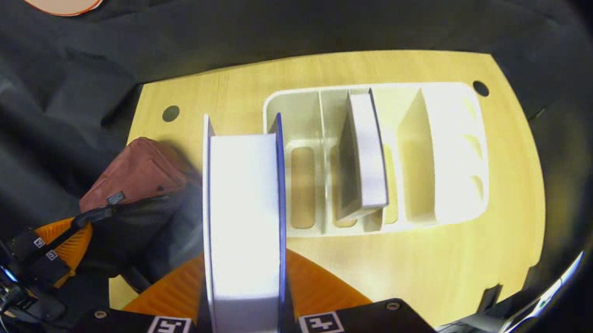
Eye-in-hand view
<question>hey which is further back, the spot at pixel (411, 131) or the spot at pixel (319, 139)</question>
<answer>the spot at pixel (319, 139)</answer>
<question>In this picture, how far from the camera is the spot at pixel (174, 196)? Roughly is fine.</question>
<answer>~16 inches</answer>
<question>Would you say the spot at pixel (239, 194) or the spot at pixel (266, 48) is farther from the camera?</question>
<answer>the spot at pixel (266, 48)</answer>
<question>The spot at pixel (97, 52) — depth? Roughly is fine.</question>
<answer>~16 inches</answer>
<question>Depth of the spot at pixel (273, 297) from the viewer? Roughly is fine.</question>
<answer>~4 inches</answer>
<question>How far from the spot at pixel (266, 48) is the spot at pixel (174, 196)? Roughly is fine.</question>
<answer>~17 inches</answer>
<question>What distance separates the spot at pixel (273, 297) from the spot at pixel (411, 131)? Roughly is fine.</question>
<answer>~16 inches</answer>
